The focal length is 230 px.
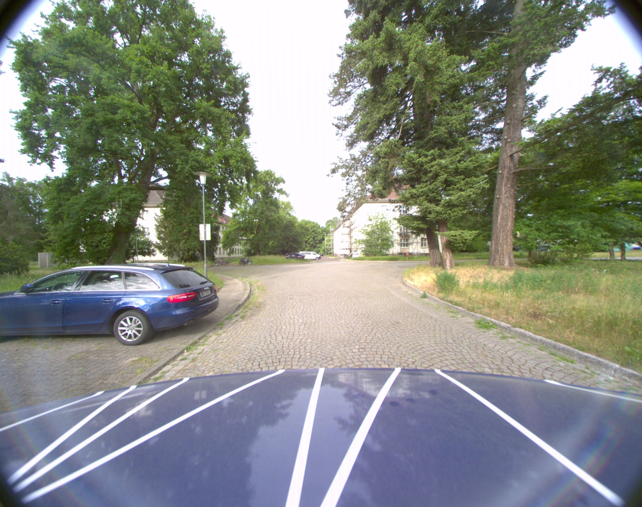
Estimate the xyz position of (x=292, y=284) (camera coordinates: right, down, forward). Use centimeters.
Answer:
(-160, 154, 1213)

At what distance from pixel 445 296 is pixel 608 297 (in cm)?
387

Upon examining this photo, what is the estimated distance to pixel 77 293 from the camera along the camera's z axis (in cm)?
414

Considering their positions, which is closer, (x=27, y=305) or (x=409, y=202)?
(x=27, y=305)

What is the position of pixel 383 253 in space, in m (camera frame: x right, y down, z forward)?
(10.80, -0.40, 39.91)

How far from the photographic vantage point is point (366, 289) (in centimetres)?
1006

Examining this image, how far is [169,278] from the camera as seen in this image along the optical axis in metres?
4.58

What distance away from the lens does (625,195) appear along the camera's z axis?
50.6 feet

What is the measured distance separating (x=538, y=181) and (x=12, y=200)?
94.2 m

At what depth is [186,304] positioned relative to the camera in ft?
14.3

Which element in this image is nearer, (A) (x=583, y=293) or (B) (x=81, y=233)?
(A) (x=583, y=293)

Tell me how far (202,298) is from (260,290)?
6351mm

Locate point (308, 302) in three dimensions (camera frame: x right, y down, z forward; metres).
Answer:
(-0.46, 1.60, 7.71)

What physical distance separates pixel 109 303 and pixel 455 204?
12110mm

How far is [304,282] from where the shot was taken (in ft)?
42.3

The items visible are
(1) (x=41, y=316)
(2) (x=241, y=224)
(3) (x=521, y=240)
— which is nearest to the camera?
(1) (x=41, y=316)

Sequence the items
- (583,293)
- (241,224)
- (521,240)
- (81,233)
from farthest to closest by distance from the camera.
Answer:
(241,224) > (81,233) > (521,240) > (583,293)

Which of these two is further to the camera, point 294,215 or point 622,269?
point 294,215

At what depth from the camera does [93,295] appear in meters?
4.32

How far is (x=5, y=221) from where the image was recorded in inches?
2182

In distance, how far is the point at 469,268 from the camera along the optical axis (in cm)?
1241

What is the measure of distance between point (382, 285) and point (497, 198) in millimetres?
7401

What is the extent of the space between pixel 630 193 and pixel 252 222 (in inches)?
2035
